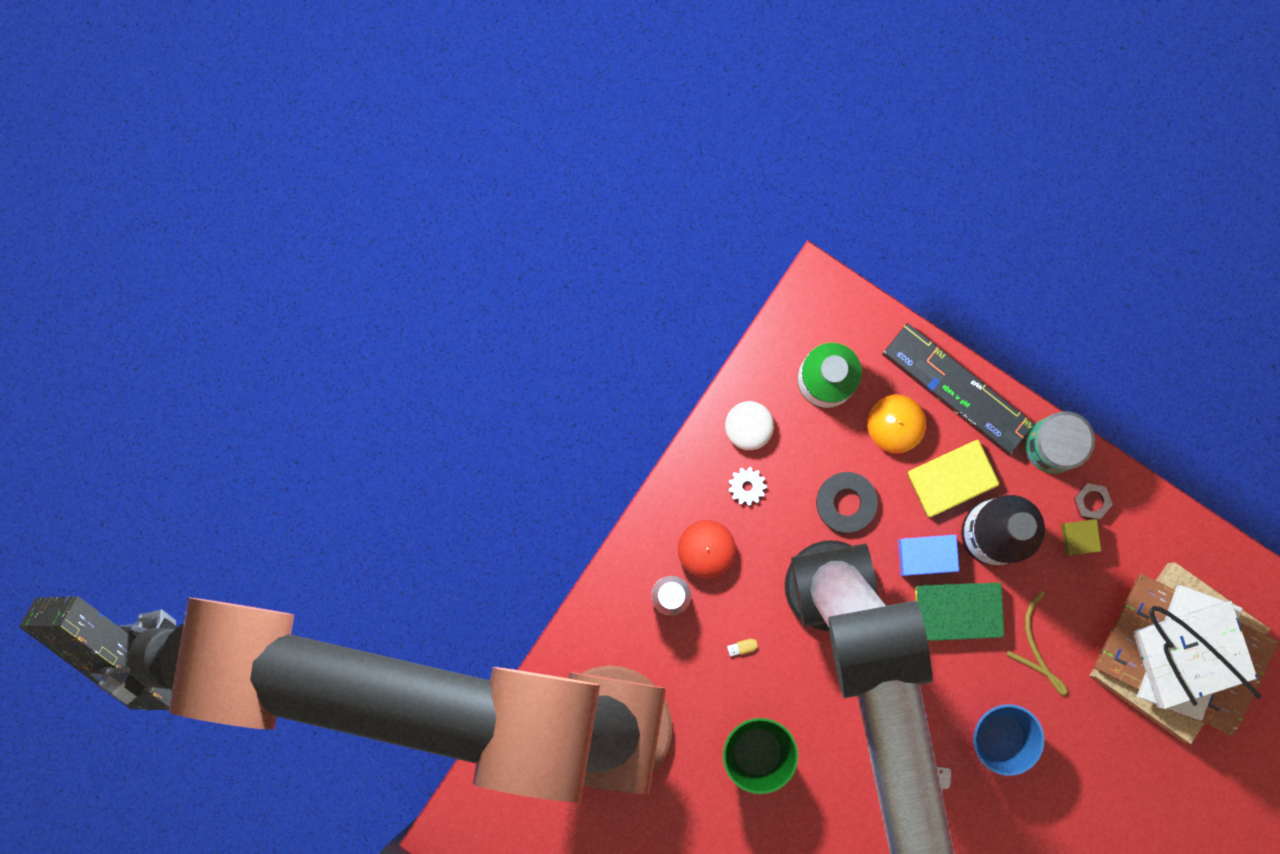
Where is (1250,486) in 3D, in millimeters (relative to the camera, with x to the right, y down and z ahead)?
(838, 82, 4537)

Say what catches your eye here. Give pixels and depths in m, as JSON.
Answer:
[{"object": "sponge", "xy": [953, 478], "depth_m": 3.851}]

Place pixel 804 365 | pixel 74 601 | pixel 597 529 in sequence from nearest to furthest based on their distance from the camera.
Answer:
pixel 74 601 < pixel 804 365 < pixel 597 529

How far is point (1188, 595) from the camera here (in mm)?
3757

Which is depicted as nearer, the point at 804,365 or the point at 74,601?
the point at 74,601

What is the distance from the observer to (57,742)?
4.52m

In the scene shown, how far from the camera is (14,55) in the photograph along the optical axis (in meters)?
4.57

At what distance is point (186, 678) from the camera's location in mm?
3329

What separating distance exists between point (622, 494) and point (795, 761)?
86.3 centimetres

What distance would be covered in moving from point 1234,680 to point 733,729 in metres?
0.56

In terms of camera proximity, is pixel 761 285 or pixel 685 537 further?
pixel 761 285

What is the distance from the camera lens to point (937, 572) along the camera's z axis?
12.548 feet

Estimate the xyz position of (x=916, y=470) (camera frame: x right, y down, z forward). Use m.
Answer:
(0.322, 0.051, 3.852)

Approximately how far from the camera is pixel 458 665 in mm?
4524

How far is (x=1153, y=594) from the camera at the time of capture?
3789 mm

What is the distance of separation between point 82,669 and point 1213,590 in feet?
4.23

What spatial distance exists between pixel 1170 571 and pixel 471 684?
36.92 inches

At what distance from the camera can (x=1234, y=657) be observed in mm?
3697
